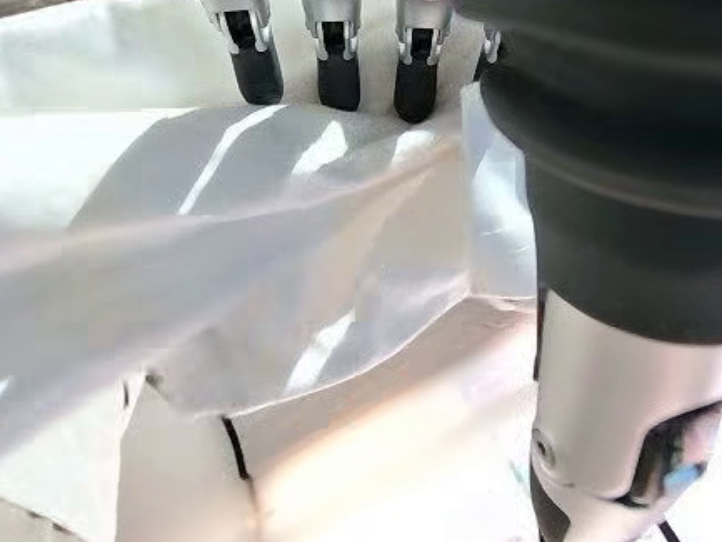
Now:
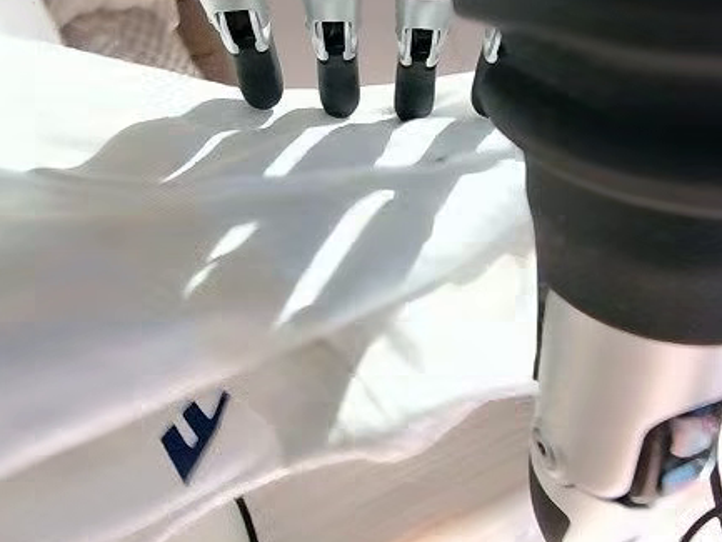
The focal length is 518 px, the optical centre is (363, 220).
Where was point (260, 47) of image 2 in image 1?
on the gripper
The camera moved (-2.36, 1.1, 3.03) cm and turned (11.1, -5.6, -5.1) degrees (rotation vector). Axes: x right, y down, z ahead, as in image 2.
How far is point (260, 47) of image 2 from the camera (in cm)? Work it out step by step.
Same point in image 1: it moves with the camera, so can't triangulate
Depth by eye ~ 15.6 cm
